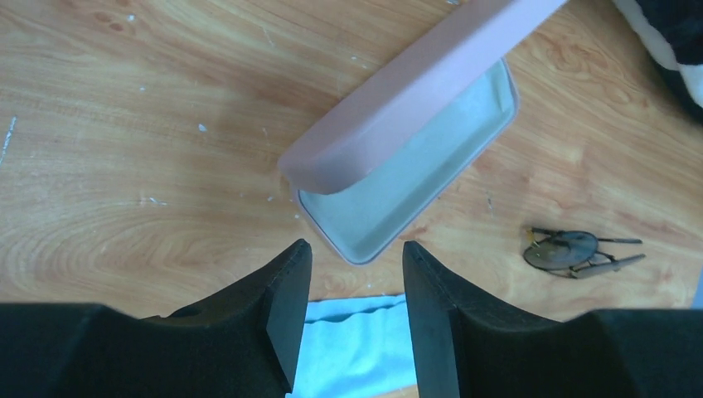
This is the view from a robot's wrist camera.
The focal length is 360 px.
Prompt: I want to know how far the cloth at (355, 360) is from the camera. Round it.
Response: Somewhere near 23 cm.

Prompt: how far r the fingers from the lid at (355, 138)
Round it.
Response: Close to 5 cm.

